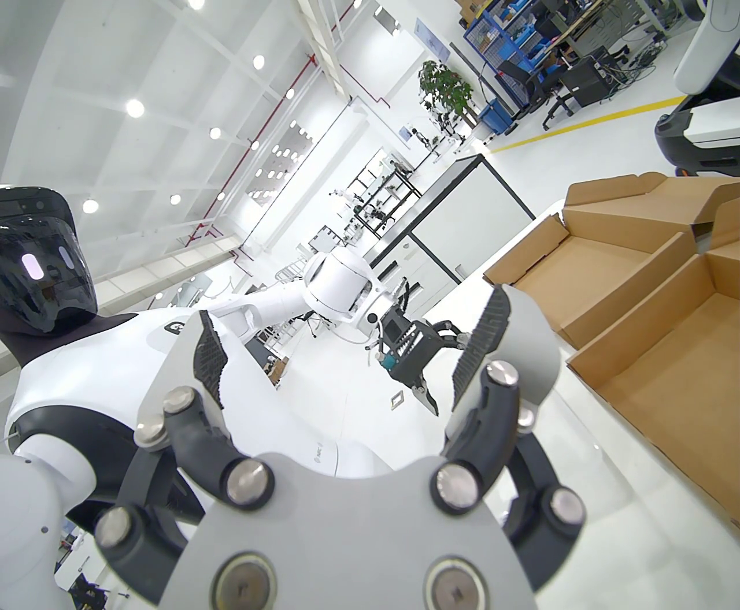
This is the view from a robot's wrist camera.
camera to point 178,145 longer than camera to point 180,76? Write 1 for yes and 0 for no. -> 1
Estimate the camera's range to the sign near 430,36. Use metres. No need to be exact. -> 4.0 m from the camera.
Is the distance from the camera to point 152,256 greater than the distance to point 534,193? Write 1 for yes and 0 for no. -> 1
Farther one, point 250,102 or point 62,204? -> Looks like point 250,102.
